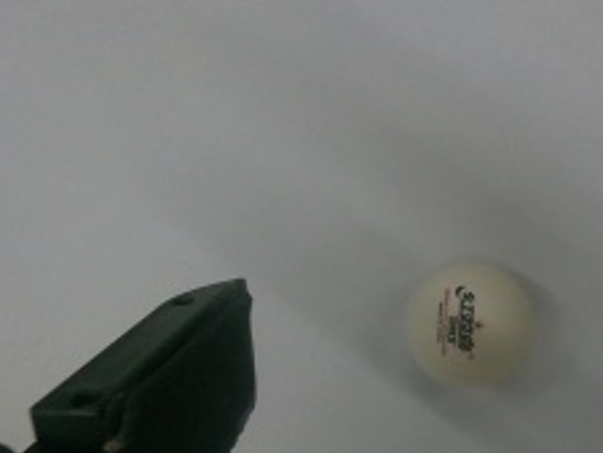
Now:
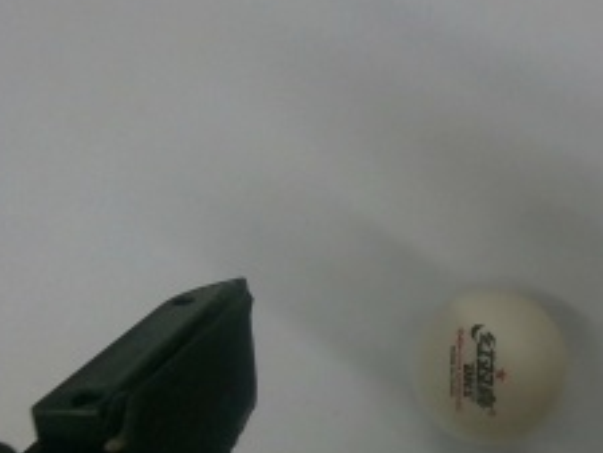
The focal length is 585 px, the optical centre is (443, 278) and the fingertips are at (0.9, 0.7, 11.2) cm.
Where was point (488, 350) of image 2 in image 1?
[470, 305]
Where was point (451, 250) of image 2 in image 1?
[436, 235]
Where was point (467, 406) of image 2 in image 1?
[450, 350]
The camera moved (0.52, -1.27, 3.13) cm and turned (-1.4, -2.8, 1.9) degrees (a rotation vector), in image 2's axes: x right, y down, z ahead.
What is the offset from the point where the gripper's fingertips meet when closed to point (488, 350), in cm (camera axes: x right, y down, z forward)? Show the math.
Same point in image 1: (470, 305)
Lens distortion: small
With the camera's turn undone = (470, 305) rotated by (1.4, 2.8, -1.9) degrees = (499, 289)
Disparity in y = 289 − 350 = -61 px
Pixels from centre = 289 − 278 = 11 px
Depth = (focal length × move down − pixels from centre × move ahead) / disparity = (585 × (-1.27) − 11 × 3.13) / (-61) = (-742.95 − 34.43) / (-61) = -777.38 / (-61) = 12.7 cm
Right of the camera = (x − centre x) × depth / focal length = (488 − 443) × 12.7 / 585 = 1.0 cm
Down from the camera = (y − centre y) × depth / focal length = (350 − 278) × 12.7 / 585 = 1.6 cm
From the fingertips = (right, down, depth) − fingertips = (1.0, 1.6, 12.7) − (0.9, 0.7, 11.2) = (0.1, 0.9, 1.5) cm
Would closing now pinch that exact spot? maybe
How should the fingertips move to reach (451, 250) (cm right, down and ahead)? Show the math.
Same point in image 1: (436, 235)
Lens distortion: small
With the camera's turn undone = (436, 235) rotated by (1.4, 2.8, -1.9) degrees = (463, 220)
Disparity in y = 220 − 250 = -30 px
Pixels from centre = 220 − 278 = -58 px
Depth = (focal length × move down − pixels from centre × move ahead) / disparity = (585 × (-1.27) − (-58) × 3.13) / (-30) = (-742.95 − (-181.54)) / (-30) = -561.41 / (-30) = 18.7 cm
Right of the camera = (x − centre x) × depth / focal length = (451 − 443) × 18.7 / 585 = 0.3 cm
Down from the camera = (y − centre y) × depth / focal length = (250 − 278) × 18.7 / 585 = -0.9 cm
From the fingertips = (right, down, depth) − fingertips = (0.3, -0.9, 18.7) − (0.9, 0.7, 11.2) = (-0.6, -1.6, 7.5) cm
Would closing now pinch that exact spot? no
